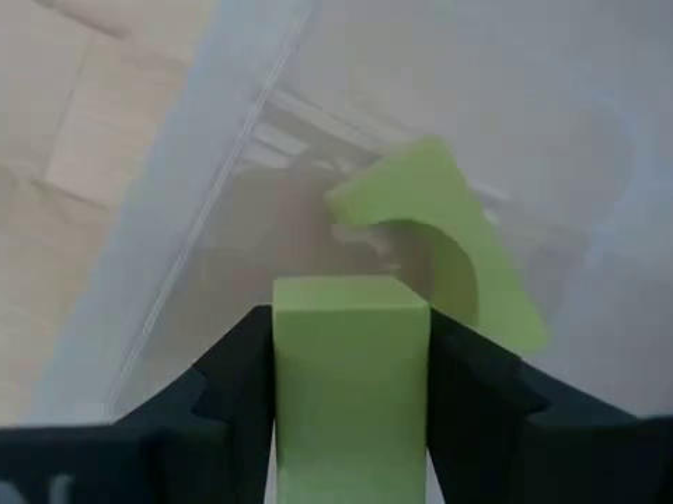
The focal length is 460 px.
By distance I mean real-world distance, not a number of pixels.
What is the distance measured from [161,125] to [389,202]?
0.068 meters

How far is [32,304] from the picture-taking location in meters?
0.125

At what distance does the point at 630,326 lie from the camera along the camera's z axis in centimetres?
15.3

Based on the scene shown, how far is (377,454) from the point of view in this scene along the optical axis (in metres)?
0.086

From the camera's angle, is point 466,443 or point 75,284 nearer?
point 466,443

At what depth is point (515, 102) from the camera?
14.1cm

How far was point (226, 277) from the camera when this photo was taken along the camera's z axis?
13.3 centimetres

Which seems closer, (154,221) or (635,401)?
(154,221)

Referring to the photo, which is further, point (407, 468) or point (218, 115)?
point (218, 115)

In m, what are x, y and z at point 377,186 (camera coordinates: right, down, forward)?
(0.010, -0.017, 0.119)

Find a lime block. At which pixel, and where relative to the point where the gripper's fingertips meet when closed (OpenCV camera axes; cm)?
[351,367], offset (0.1, 0.4, -2.6)

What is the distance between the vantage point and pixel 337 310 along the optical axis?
82 mm

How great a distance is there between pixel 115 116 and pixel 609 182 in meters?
0.149

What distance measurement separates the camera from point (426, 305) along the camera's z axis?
8.6 cm

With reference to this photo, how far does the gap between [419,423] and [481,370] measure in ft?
0.065

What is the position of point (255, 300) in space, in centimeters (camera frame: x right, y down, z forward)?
(-2.4, 1.4, 13.5)

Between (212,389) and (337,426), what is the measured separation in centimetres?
3.0

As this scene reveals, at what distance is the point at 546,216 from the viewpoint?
0.146 m
